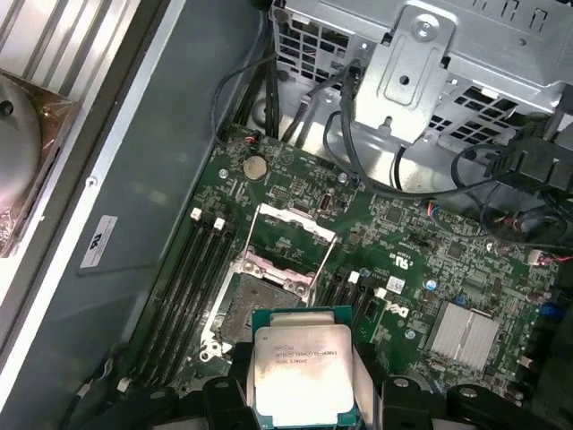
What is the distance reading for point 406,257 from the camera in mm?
294

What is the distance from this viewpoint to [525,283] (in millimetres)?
288

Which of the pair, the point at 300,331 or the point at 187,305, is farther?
the point at 187,305

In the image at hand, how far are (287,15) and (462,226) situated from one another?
0.696 feet

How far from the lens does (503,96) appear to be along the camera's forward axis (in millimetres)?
224

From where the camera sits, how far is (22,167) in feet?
1.006

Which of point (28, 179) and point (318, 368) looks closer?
point (318, 368)

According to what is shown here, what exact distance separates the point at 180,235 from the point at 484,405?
0.250 m

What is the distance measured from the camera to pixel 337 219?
29.8 centimetres

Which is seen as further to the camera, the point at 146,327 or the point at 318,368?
the point at 146,327

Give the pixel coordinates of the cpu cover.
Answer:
[295,221]

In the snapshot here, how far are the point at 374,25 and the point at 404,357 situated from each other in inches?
9.79

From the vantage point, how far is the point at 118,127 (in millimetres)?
154

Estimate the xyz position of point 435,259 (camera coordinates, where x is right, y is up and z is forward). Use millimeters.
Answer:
(125, -33, 294)

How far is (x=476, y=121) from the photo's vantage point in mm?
266

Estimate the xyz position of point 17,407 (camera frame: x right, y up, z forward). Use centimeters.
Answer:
(-14.0, -9.8, 18.4)

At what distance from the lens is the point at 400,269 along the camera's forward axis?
0.964 ft

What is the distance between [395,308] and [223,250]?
0.149 metres
